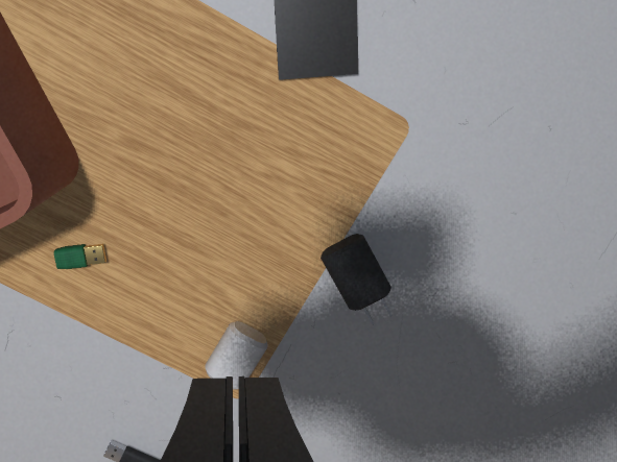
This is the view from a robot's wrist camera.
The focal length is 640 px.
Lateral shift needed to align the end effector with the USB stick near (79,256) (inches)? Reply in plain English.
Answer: To be in line with the USB stick near (79,256), the fingertips should slide 3.9 inches to the left.
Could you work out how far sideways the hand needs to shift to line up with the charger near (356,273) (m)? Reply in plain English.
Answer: Seen from the wrist camera, the charger near (356,273) is offset from the fingertips by 0.076 metres to the right.
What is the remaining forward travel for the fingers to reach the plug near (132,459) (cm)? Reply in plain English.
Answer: The approach depth from the fingertips to the plug near (132,459) is about 30.0 centimetres.
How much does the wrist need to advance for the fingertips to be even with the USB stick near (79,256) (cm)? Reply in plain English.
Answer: Along the gripper's pointing direction, the USB stick near (79,256) lies ahead of the fingertips by 28.7 centimetres.
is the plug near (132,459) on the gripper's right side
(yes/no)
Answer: no
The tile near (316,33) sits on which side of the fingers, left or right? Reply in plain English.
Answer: From the hand's current position, the tile near (316,33) is to the right.
